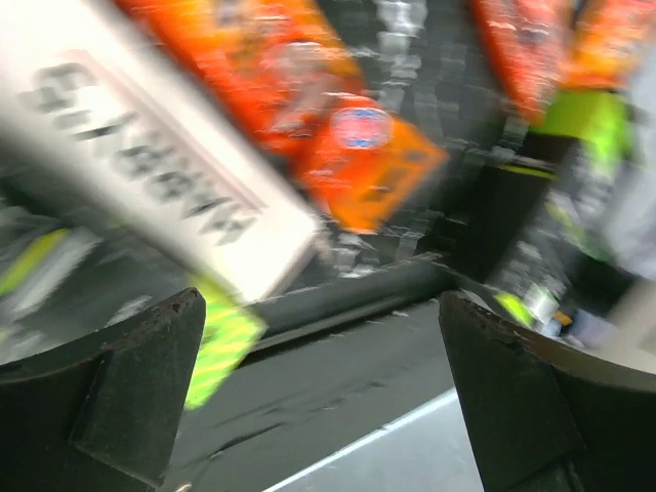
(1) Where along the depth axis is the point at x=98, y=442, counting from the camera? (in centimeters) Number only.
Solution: 8.0
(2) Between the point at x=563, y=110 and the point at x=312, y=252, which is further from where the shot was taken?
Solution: point at x=563, y=110
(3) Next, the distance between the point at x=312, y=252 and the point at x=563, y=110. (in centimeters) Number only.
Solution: 24.4
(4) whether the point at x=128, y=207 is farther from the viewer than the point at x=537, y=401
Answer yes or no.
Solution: yes
